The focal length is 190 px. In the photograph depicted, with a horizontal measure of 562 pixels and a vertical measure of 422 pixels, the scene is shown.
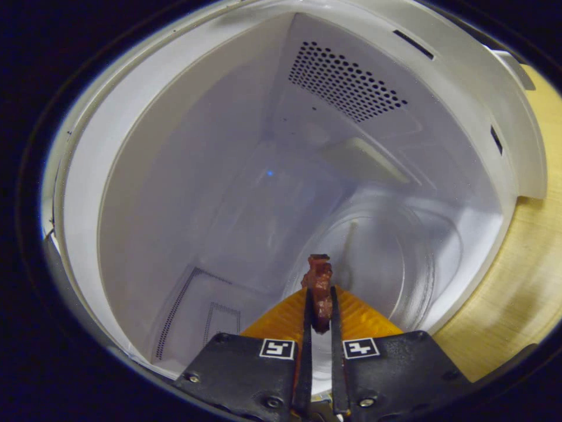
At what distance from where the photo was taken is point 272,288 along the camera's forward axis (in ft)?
1.03

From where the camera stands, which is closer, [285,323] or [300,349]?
[300,349]

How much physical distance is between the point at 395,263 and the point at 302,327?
12.4 cm

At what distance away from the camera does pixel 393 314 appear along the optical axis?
0.393ft

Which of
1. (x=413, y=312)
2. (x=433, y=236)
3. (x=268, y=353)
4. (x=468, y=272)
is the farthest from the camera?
(x=433, y=236)

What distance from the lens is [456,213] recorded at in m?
0.11

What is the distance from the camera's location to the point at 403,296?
12.3cm

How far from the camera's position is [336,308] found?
3.88 inches

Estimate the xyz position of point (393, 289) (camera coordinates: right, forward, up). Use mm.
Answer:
(102, 137, -85)

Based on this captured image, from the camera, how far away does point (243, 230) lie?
0.31 m

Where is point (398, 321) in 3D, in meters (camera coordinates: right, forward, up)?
(0.095, 0.110, -0.109)

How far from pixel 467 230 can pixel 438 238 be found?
0.100 feet

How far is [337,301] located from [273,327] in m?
0.05

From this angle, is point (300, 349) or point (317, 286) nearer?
point (300, 349)

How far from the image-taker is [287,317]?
9.4 cm

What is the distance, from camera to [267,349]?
0.06 metres

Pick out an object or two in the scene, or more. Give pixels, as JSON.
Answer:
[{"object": "microwave oven", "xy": [183, 176]}, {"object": "pale rectangular panel", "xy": [362, 161]}, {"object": "round glass turntable", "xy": [388, 264]}, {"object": "wooden table", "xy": [546, 246]}]

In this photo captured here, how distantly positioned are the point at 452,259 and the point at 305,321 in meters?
0.12
